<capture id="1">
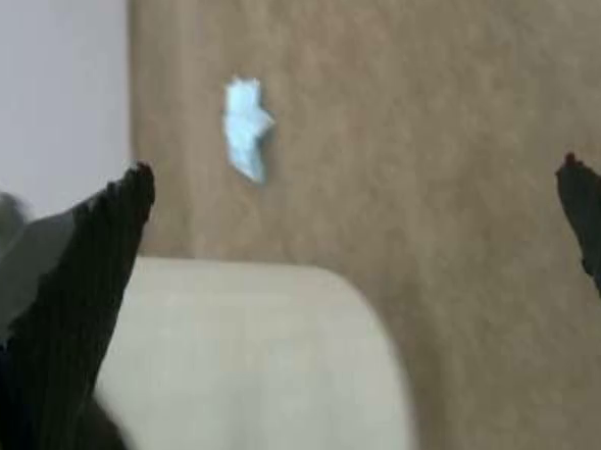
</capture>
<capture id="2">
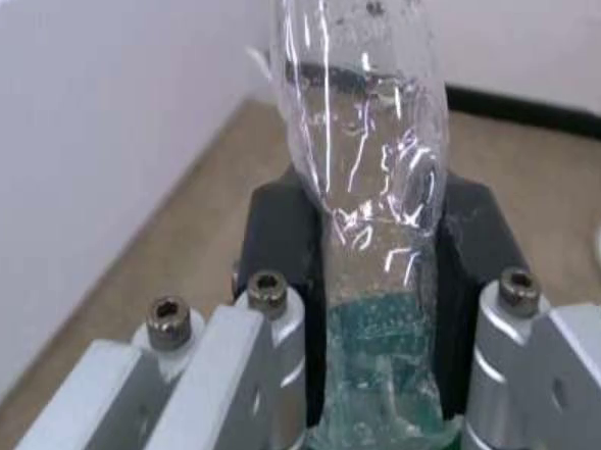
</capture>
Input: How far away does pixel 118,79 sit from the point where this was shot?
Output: Pixel 118,79 is at a depth of 0.894 metres.
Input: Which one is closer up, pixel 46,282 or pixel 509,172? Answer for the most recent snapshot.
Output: Between pixel 46,282 and pixel 509,172, the one more in the foreground is pixel 46,282.
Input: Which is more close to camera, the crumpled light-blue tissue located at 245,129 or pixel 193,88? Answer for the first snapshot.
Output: Of the crumpled light-blue tissue located at 245,129 and pixel 193,88, the one in front from the camera's view is the crumpled light-blue tissue located at 245,129.
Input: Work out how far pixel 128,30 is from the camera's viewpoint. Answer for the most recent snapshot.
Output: The camera is separated from pixel 128,30 by 0.895 metres.
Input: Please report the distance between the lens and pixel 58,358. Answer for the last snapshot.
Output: Pixel 58,358 has a depth from the camera of 0.840 metres.
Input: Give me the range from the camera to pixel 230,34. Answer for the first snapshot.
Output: Seen from the camera, pixel 230,34 lies at a depth of 0.808 metres.
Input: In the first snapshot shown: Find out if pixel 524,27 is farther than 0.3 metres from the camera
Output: yes
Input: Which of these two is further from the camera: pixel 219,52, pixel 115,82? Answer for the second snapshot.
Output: Out of pixel 219,52 and pixel 115,82, the one further from the camera is pixel 219,52.
